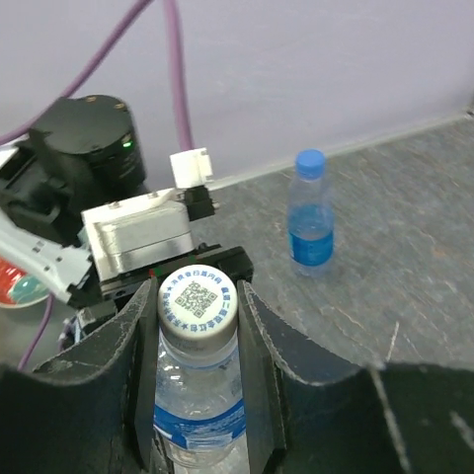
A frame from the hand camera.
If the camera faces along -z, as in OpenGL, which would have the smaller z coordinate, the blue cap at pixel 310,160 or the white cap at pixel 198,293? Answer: the blue cap
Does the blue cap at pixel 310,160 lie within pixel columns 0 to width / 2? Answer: no
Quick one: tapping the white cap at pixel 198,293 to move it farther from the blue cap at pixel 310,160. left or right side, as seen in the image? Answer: right
